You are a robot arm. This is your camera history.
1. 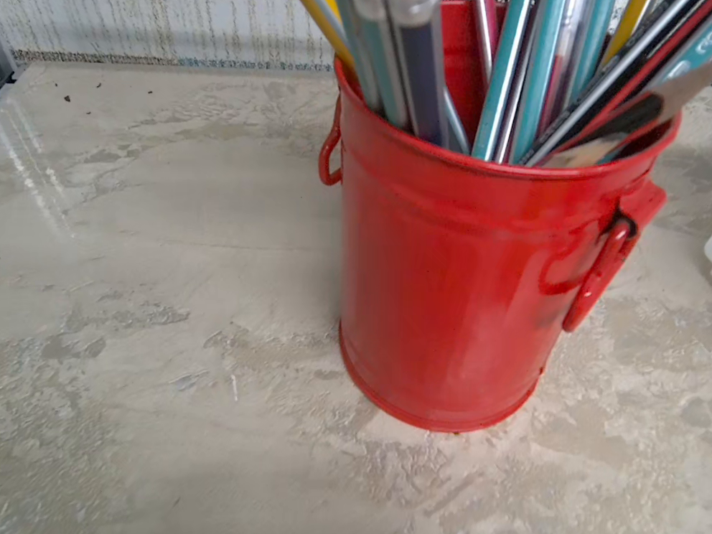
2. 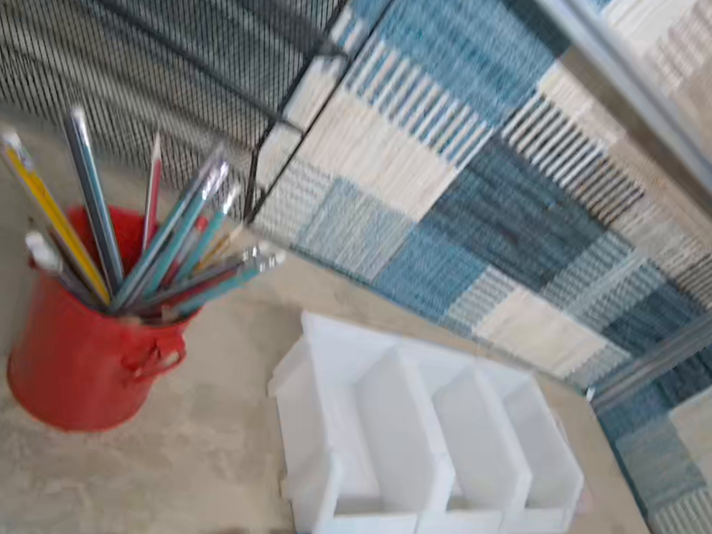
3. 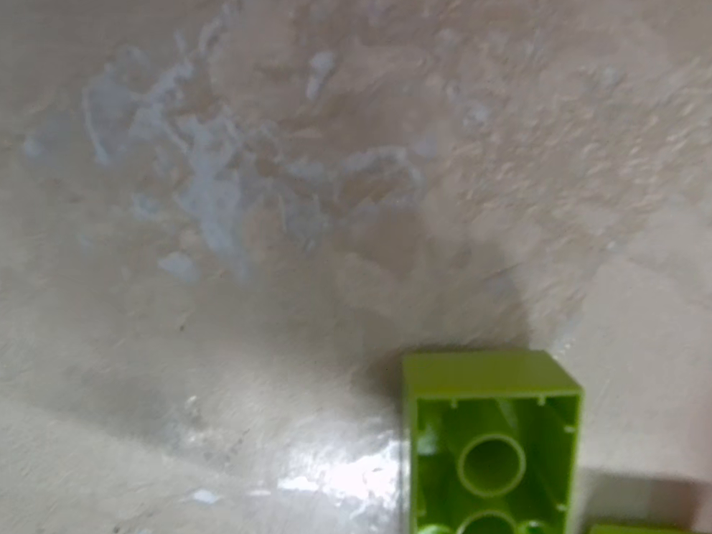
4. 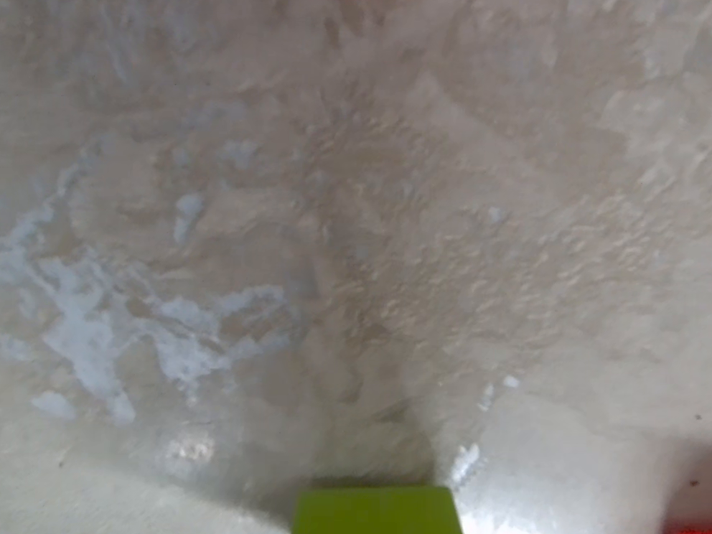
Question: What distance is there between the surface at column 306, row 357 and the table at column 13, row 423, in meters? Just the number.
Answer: 0.061

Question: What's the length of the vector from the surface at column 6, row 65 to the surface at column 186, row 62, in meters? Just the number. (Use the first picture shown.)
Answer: 0.131

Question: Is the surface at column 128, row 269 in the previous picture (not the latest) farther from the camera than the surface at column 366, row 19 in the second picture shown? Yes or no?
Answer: No.

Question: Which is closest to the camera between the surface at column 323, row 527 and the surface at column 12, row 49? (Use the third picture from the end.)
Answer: surface at column 323, row 527

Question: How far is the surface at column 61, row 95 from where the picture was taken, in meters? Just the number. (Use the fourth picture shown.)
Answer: 0.088

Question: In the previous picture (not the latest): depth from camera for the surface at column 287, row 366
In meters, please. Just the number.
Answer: 0.108

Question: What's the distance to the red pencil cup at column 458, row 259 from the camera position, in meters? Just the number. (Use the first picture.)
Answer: 0.128

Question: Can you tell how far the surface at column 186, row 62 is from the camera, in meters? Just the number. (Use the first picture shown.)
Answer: 0.404

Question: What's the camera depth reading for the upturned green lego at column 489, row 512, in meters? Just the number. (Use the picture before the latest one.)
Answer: 0.091

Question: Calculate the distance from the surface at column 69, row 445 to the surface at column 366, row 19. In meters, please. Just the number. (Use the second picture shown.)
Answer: 0.435

